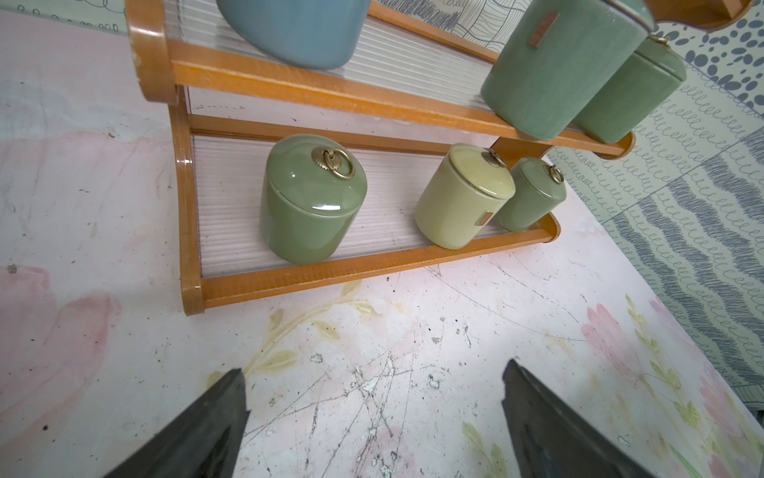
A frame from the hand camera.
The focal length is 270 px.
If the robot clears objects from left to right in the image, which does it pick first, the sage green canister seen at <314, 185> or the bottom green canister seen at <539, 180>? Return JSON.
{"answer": "the sage green canister"}

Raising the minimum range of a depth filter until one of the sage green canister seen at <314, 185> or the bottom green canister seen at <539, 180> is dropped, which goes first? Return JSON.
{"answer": "the sage green canister"}

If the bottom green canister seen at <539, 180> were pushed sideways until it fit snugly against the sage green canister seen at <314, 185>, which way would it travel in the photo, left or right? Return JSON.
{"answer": "left"}

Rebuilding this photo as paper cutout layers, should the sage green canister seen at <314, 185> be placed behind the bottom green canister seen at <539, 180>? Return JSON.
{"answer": "no"}

